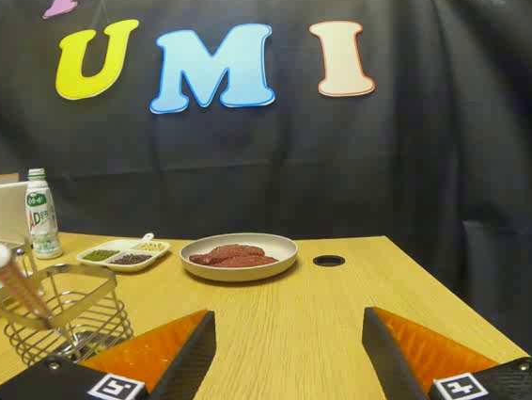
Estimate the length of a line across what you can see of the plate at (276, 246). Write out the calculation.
Physical size ≈ 19.1 cm
Opposite edges: (182, 261), (296, 253)
Size in the image = √((296 − 182)² + (261 − 253)²) = 114 px
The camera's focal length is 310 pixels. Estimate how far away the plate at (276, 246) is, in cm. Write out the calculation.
Distance from the camera = focal length × physical size / size in the image = 310 × 19.1 / 114 = 51.9 cm
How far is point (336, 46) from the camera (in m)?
0.80
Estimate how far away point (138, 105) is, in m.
0.76
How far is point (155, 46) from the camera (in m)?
0.76
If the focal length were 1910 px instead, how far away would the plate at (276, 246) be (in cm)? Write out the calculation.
Distance from the camera = focal length × physical size / size in the image = 1910 × 19.1 / 114 = 320.0 cm
